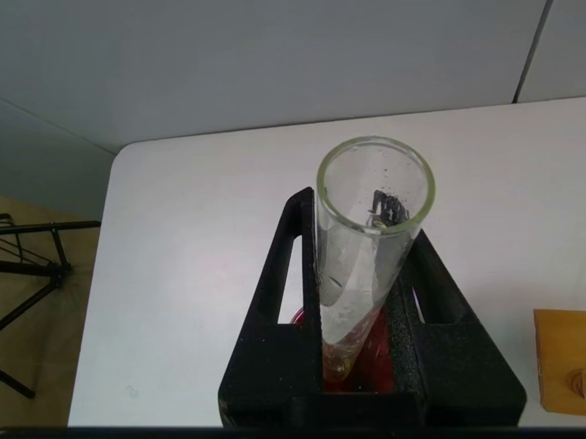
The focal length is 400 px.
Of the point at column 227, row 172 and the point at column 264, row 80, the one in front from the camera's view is the point at column 264, row 80.
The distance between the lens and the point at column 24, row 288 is 154.4 centimetres.
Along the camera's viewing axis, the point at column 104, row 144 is 44.5 centimetres out.
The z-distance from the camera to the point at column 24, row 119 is 38.5 centimetres.
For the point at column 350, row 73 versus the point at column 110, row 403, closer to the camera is the point at column 350, row 73.
